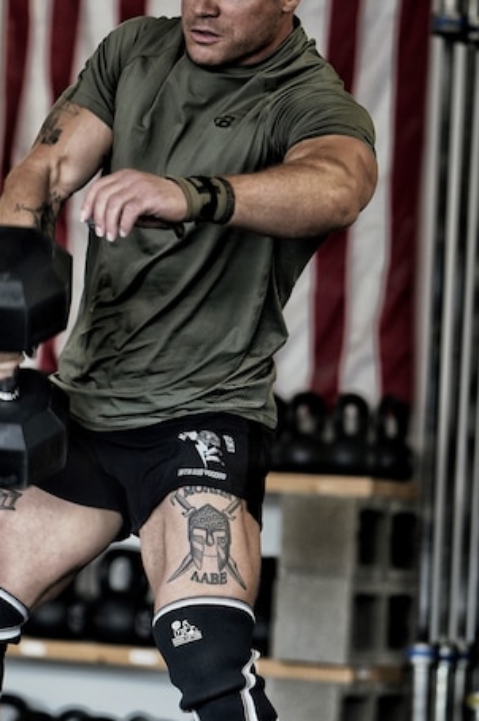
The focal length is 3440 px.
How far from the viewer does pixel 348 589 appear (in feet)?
26.3

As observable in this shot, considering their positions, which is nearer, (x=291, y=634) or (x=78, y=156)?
(x=78, y=156)

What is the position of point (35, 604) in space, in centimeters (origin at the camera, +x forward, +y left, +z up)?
(481, 29, -34)

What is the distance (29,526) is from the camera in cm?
476

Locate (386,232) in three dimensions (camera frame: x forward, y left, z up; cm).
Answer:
(869, -37, 32)

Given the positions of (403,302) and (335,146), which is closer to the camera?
(335,146)

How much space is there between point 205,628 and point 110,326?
2.06ft

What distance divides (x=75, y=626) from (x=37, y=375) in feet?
13.7

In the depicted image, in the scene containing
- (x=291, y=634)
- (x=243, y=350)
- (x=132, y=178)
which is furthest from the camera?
(x=291, y=634)

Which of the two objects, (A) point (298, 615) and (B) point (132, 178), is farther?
(A) point (298, 615)

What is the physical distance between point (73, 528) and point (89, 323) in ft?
1.24

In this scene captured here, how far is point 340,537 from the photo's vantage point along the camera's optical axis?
8062mm

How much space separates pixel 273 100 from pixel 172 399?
44 centimetres

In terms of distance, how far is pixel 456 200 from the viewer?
8.91 meters

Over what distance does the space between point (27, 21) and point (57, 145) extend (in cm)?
456

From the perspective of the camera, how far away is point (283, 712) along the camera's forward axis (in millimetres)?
8053

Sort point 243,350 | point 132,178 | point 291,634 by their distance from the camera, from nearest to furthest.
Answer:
point 132,178, point 243,350, point 291,634

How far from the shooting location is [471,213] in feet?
26.7

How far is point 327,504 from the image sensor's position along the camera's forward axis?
814cm

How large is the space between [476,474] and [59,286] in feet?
12.4

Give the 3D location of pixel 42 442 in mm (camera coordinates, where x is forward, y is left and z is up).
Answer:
(4449, 256, -106)

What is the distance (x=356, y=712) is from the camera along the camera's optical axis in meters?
8.18

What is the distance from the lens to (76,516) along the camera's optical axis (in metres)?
4.80
